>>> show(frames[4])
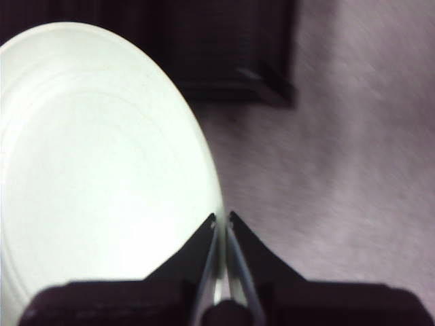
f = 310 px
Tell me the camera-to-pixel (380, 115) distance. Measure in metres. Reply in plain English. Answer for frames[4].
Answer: Maybe 0.195 m.
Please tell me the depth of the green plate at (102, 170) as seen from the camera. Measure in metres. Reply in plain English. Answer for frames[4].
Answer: 0.168 m from the camera.
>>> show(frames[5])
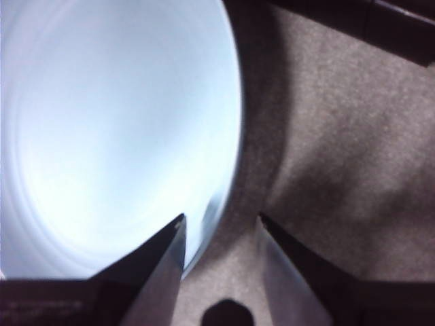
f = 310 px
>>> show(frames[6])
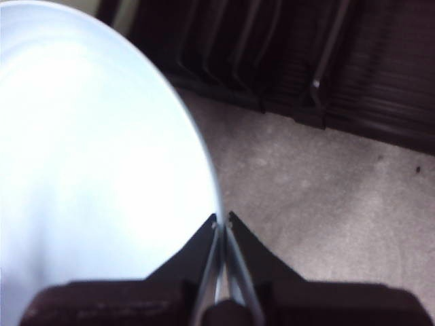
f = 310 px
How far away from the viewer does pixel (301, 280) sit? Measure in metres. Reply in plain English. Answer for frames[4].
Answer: It's 0.081 m away.
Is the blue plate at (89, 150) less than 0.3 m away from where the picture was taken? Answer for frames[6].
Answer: yes
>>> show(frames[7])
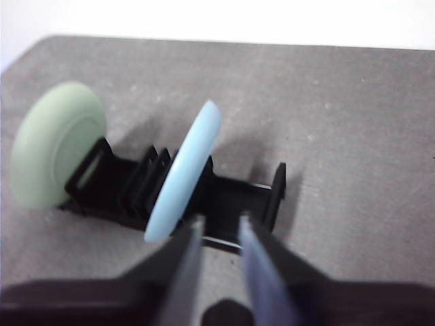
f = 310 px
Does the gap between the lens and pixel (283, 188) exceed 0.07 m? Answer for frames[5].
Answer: yes
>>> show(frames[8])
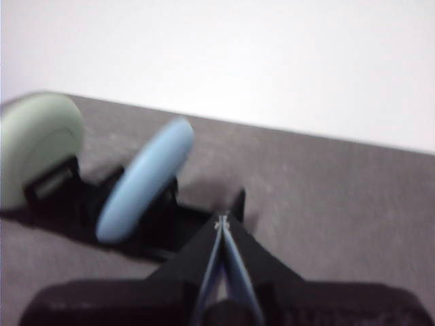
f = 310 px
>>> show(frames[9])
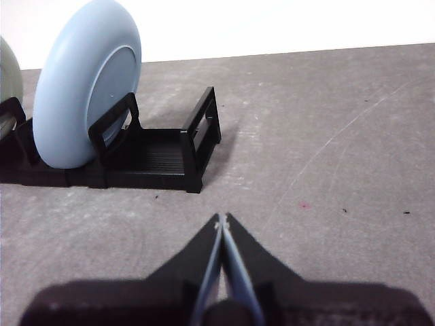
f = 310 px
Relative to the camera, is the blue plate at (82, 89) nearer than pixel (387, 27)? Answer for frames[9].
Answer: yes
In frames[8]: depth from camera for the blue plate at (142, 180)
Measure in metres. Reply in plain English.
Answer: The camera is 0.340 m from the blue plate at (142, 180).
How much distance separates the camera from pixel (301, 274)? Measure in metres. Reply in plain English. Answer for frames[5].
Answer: I'd say 0.083 m.
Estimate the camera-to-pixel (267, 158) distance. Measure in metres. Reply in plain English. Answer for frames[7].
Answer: The camera is 0.524 m from pixel (267, 158).
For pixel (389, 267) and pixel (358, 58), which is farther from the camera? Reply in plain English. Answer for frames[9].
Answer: My answer is pixel (358, 58).
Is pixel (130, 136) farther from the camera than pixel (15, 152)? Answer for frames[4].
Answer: no
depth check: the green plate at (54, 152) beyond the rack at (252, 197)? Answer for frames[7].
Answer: no
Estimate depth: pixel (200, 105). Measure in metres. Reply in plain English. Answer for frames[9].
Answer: 0.345 m.
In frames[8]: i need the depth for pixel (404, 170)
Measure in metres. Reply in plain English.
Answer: About 0.654 m.
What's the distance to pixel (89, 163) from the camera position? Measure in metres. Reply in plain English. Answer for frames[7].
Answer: Depth: 0.489 m.
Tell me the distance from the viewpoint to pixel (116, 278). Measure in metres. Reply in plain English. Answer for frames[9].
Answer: Roughly 0.259 m from the viewpoint.
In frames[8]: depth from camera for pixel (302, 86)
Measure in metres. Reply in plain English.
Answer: Depth: 0.761 m.
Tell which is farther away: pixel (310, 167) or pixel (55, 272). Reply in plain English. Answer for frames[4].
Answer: That's pixel (310, 167).
